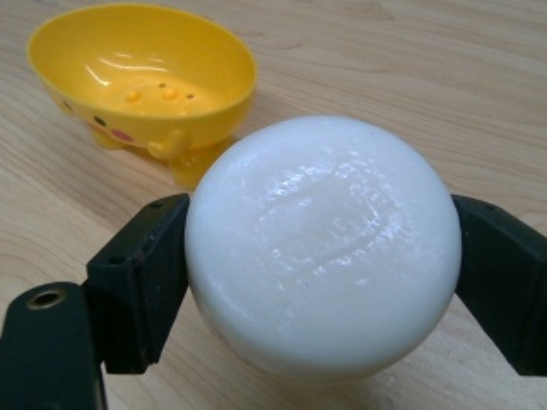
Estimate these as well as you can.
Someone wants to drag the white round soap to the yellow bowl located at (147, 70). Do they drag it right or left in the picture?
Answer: left
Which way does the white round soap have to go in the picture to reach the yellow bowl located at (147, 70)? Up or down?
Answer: up
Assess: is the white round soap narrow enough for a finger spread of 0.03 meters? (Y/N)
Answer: N
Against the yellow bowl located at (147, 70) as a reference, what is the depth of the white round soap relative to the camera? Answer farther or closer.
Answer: closer
